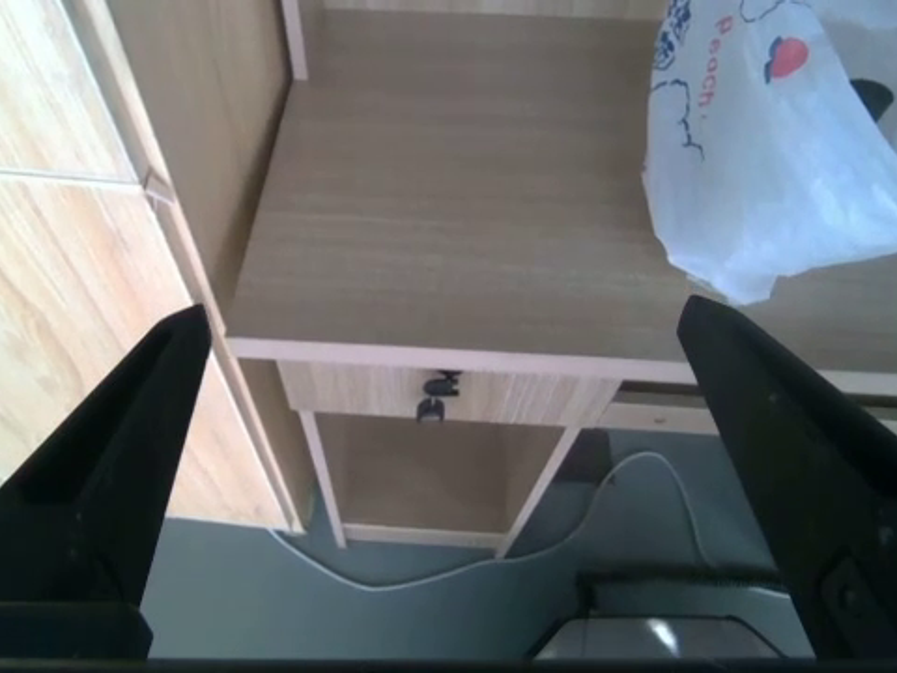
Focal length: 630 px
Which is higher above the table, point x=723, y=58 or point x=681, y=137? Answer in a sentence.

It's point x=723, y=58.

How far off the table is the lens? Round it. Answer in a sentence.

The camera is at 38 centimetres.

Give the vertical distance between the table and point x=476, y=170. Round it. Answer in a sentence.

It's 0 centimetres up.

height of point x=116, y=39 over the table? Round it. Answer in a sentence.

It's 20 centimetres up.

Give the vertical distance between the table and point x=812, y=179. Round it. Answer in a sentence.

It's 13 centimetres up.

